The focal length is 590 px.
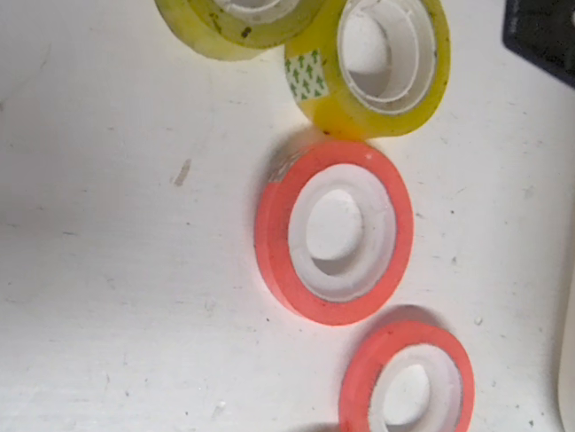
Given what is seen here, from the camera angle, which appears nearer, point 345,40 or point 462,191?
point 345,40

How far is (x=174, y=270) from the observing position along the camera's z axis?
16.7 cm

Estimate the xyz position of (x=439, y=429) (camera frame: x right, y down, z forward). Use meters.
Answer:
(0.051, 0.071, 0.215)

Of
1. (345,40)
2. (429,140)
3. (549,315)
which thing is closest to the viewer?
(345,40)

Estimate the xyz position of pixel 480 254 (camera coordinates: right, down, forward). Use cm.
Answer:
(6.8, 1.4, 22.7)

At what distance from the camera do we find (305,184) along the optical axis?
180mm

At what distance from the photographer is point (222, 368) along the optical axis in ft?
0.578

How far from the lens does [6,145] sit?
143 mm

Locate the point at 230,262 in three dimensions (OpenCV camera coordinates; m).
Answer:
(-0.018, 0.013, 0.176)

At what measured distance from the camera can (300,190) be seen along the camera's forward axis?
0.179m

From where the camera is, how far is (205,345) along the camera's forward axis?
17.3 centimetres

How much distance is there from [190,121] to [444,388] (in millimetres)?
126

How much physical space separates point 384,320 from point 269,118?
0.249 feet

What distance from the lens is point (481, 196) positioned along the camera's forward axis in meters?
0.226

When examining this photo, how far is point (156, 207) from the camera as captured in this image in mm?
164

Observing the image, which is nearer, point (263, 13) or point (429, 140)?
point (263, 13)

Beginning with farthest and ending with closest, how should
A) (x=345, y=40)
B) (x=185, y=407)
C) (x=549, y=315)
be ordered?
(x=549, y=315), (x=345, y=40), (x=185, y=407)

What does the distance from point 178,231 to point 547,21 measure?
0.324 ft

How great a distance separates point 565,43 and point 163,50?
9.6 cm

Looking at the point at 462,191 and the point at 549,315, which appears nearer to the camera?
the point at 462,191

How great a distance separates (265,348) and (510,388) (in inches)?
4.26

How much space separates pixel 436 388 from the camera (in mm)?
217
